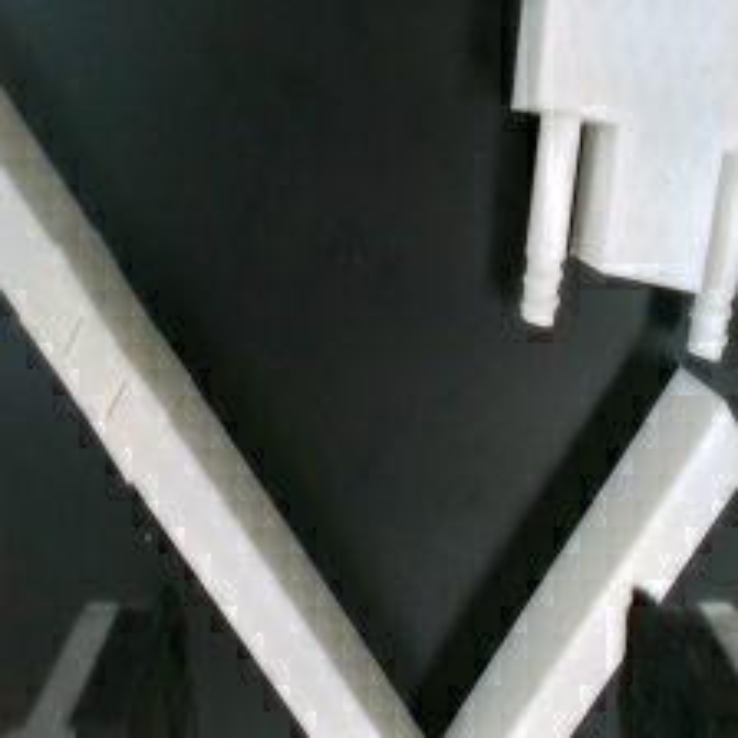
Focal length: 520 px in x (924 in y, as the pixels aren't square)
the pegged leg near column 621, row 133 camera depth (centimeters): 18.4
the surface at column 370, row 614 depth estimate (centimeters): 24.3
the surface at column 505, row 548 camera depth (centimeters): 24.0
